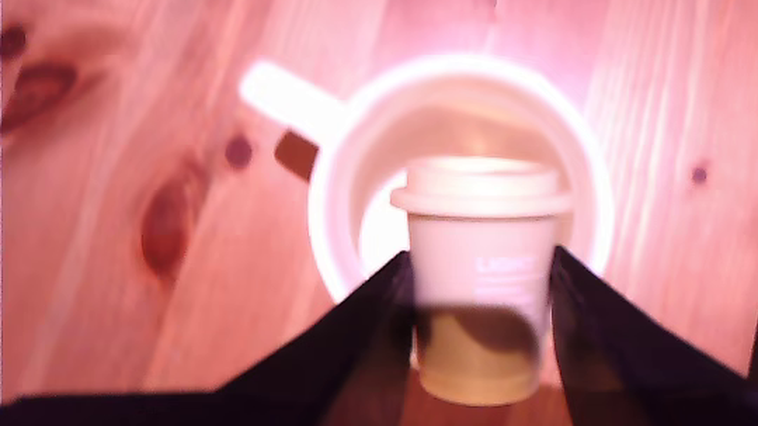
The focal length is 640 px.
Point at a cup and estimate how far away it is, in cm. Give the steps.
Position in the image: (482, 213)
Opposite edges: (482, 158), (482, 405)
Apparent span = 405 - 158 = 247 px
Actual span: about 4.4 cm
Distance from the camera = focal length * actual span / apparent span = 640 * 4.4 / 247 = 11.4 cm
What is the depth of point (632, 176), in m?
0.27
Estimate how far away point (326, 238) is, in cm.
17.8
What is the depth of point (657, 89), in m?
0.27
